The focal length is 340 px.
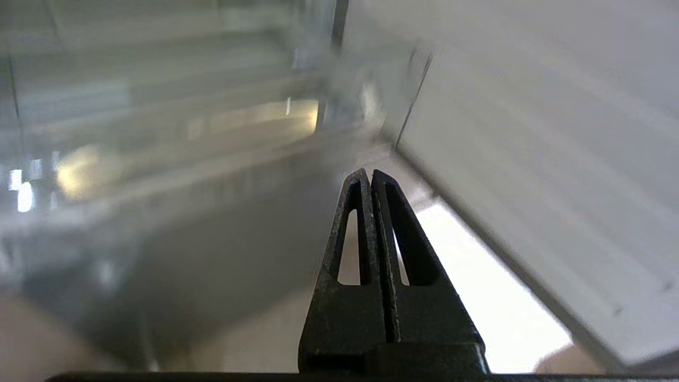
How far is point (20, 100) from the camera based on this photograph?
1.347ft

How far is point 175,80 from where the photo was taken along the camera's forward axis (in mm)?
491

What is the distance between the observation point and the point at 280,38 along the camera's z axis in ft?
1.851

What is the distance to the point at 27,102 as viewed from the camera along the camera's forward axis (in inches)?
16.26

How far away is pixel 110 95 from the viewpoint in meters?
0.453
